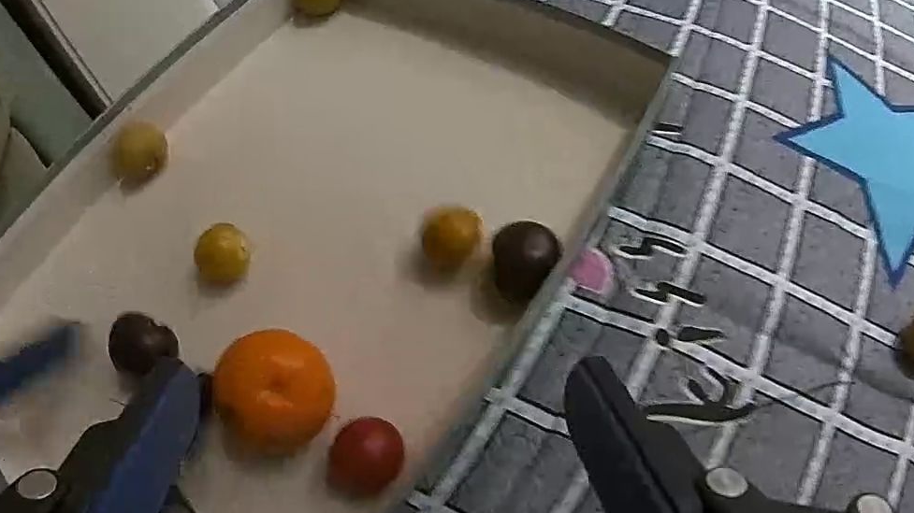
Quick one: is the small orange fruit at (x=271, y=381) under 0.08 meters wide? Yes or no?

yes

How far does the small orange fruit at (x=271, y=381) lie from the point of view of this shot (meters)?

0.162 meters

